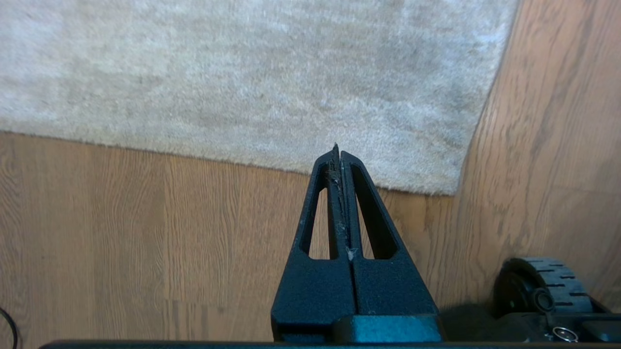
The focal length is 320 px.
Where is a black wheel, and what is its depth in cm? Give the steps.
Pixel: (520, 291)
Edges: (494, 288), (581, 284)
Size in pixels = sqrt((581 - 494)**2 + (288 - 284)**2) = 87 px
Real size ~ 12.9 cm
Depth = focal length * real size / size in pixels = 320 * 12.9 / 87 = 47.4 cm
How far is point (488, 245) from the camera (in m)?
0.550
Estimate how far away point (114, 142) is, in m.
0.517
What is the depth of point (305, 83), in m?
0.480
